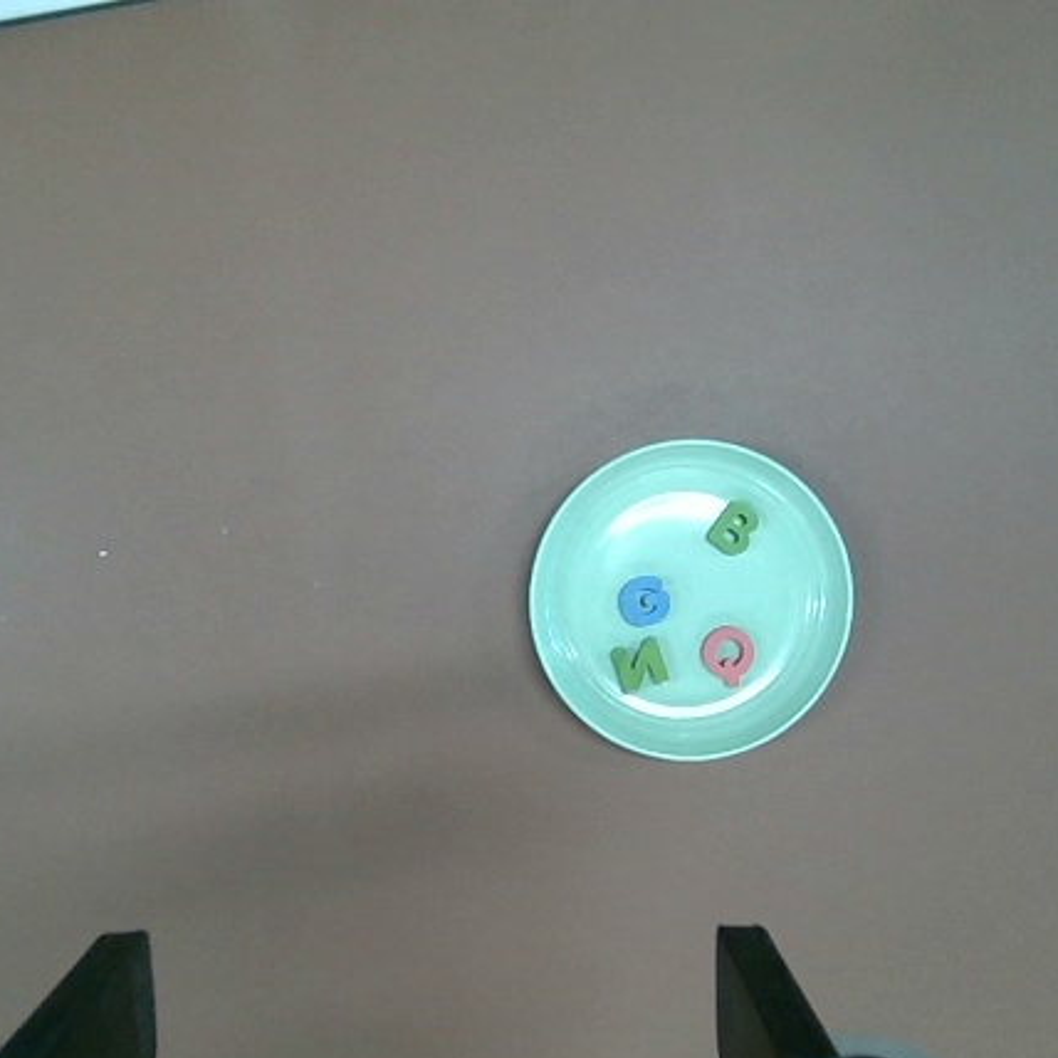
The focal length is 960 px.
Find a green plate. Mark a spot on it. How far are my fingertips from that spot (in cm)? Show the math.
Where the fingertips would meet: pixel (434, 945), depth ≈ 16.4 cm
Green plate: pixel (693, 587), depth ≈ 60.7 cm
Ahead = object depth - fingertip depth = 60.7 - 16.4 = 44.3 cm
Right of the fingertips ≈ 13.5 cm
Down from the fingertips ≈ -6.6 cm
Straight-line distance = √(ahead² + right² + down²) = √(44.3² + 13.5² + (-6.6)²) = 46.8 cm
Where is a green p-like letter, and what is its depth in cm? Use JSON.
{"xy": [730, 532], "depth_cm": 60.1}
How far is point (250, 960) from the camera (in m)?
0.641
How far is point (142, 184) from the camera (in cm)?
61.0
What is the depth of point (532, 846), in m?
0.626
